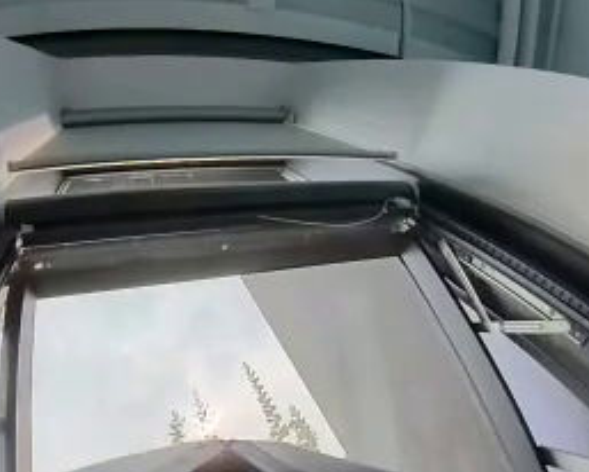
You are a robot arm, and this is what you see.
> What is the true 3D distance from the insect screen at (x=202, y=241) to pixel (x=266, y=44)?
about 1.044 m
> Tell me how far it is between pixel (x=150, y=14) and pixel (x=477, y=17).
about 1.801 m
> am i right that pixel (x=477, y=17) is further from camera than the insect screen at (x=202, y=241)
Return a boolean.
true
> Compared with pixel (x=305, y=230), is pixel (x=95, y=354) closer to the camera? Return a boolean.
true
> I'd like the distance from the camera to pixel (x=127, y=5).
about 0.957 m
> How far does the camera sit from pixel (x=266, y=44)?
about 1.230 m
